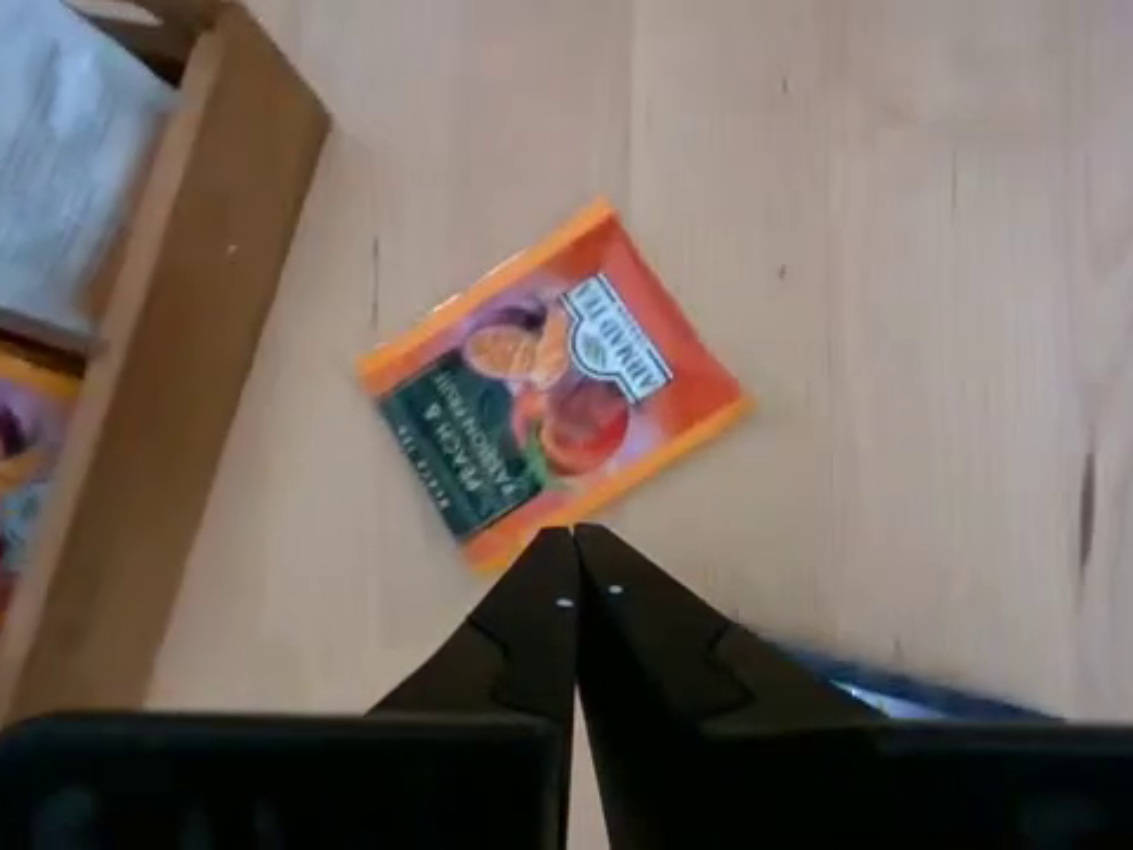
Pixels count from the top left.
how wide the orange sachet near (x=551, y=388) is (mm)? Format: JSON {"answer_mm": 74}
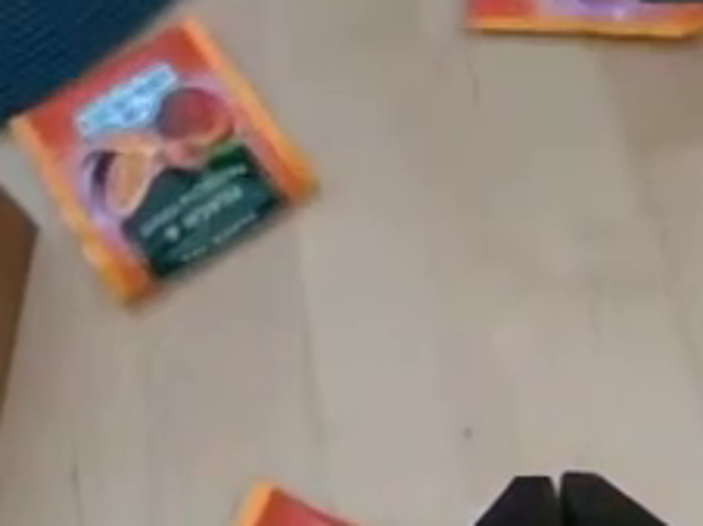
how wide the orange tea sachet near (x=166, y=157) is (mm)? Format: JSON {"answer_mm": 64}
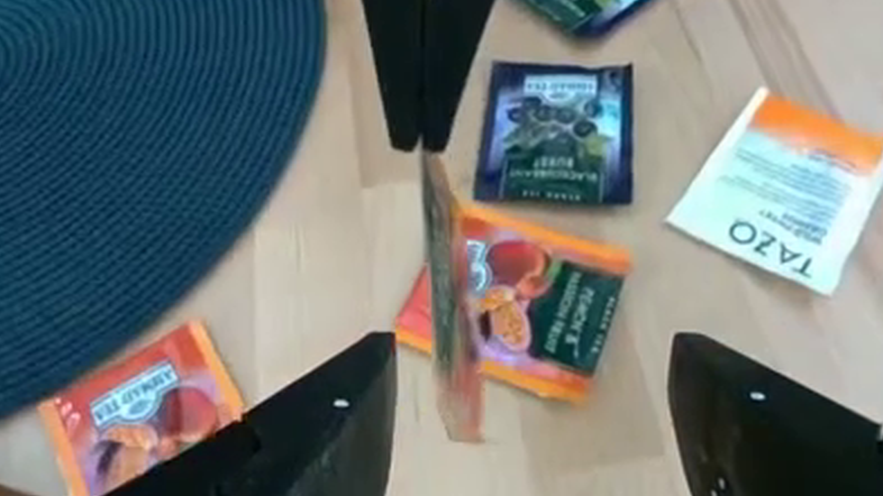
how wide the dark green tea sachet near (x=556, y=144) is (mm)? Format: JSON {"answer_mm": 64}
